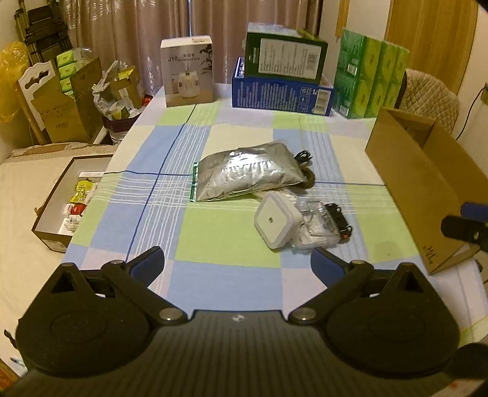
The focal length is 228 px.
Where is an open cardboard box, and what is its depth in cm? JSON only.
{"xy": [427, 189], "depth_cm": 28.5}
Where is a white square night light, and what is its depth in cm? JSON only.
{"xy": [273, 223], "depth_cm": 30.5}
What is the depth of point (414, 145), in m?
0.31
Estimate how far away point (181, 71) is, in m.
0.52
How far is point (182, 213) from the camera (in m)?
0.36
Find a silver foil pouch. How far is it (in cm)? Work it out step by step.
Position in the image: (249, 171)
Edge pixels: (193, 181), (296, 160)
Apparent span = √((296 − 193)² + (181 − 160)²) = 105 px
True span ≈ 18.4 cm
Distance = focal length × true span / apparent span = 228 × 18.4 / 105 = 40.0 cm
